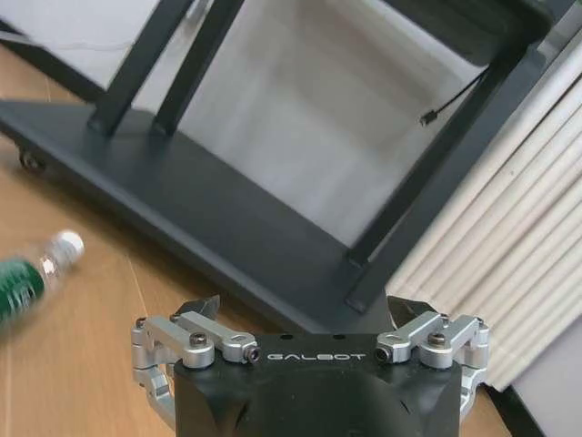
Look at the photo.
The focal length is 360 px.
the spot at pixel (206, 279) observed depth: 22.9 inches.
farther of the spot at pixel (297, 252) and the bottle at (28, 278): The spot at pixel (297, 252).
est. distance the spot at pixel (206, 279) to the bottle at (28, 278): 11.1 inches.
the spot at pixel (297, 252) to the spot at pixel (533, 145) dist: 19.4 inches.
